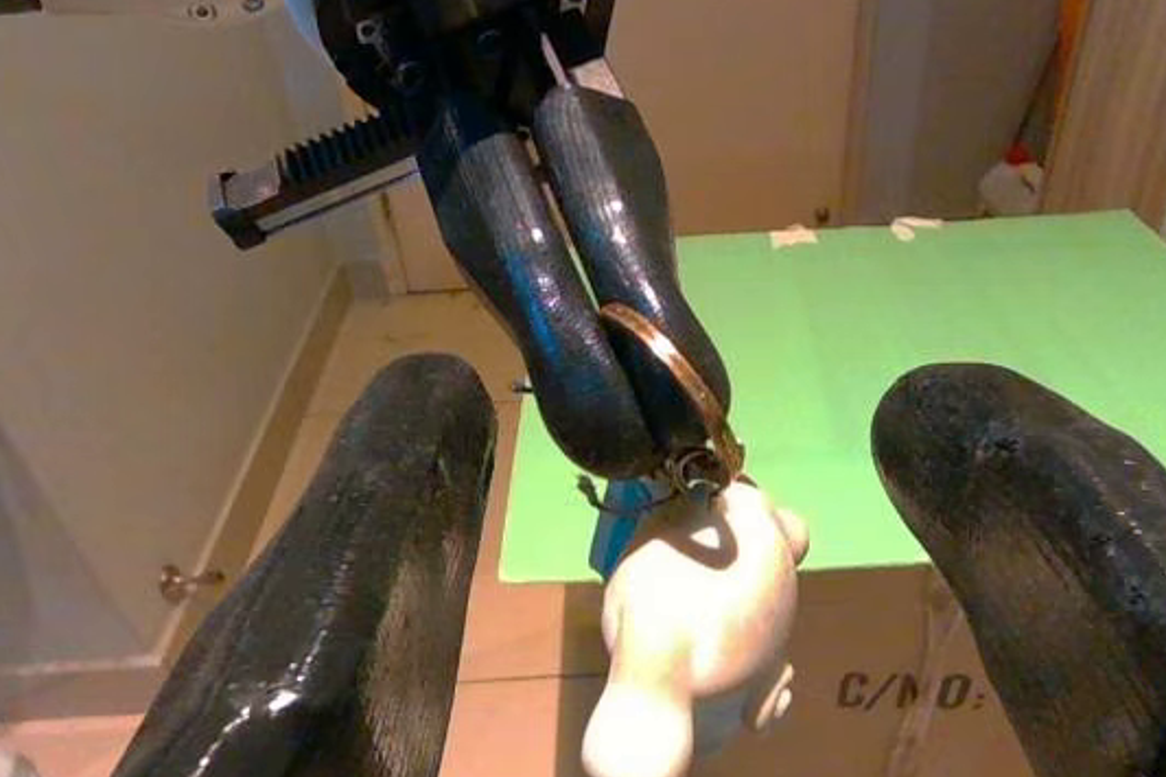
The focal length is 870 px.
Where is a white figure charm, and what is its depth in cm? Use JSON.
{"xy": [701, 594], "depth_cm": 10.9}
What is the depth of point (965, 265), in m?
0.828
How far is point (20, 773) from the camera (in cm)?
96.8
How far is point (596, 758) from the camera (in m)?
0.105
